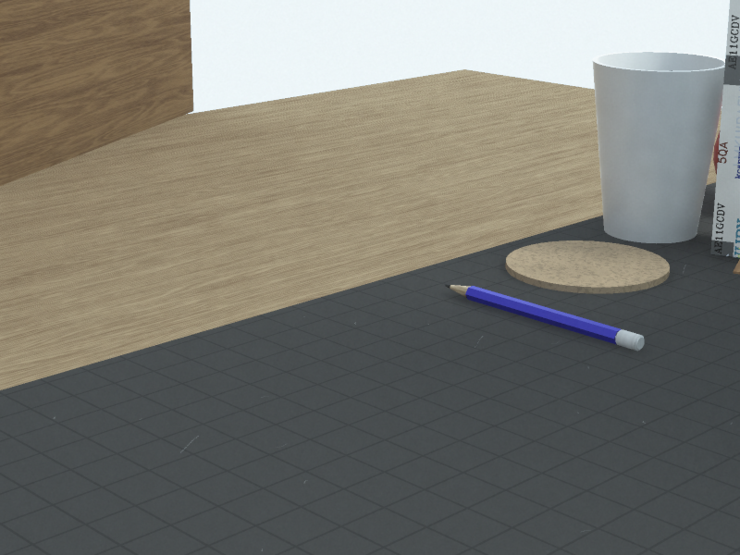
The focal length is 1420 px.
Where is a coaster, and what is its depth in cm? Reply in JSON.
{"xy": [587, 266], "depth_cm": 85.0}
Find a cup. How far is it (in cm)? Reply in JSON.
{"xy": [656, 141], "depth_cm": 88.6}
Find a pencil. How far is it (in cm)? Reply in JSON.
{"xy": [551, 316], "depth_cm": 75.6}
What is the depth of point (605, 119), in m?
0.904
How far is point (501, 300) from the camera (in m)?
0.780
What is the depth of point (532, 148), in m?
5.440
